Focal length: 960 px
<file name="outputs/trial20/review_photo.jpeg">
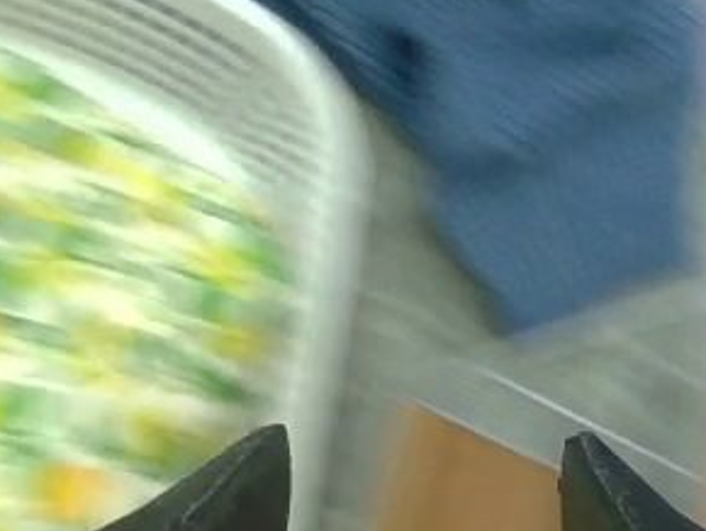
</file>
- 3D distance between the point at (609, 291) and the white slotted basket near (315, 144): 22.9 cm.
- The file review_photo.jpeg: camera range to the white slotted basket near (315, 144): 46.1 cm.
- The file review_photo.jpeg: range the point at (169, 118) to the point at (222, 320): 13.8 cm.
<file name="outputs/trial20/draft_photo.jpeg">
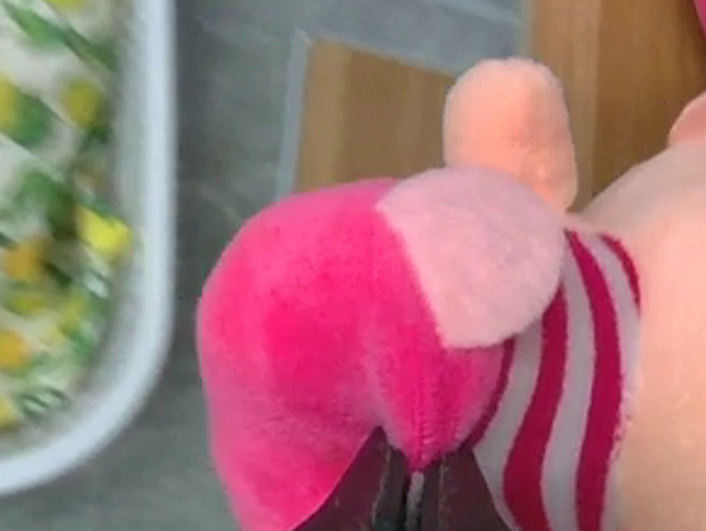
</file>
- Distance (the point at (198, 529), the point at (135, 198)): 16.3 cm.
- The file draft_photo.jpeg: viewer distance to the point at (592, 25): 27.1 cm.
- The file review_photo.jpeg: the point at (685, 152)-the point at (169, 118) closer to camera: The point at (169, 118).
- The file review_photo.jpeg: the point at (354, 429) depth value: 51.5 cm.
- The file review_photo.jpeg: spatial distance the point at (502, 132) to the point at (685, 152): 14.0 cm.
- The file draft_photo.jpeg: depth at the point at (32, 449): 36.1 cm.
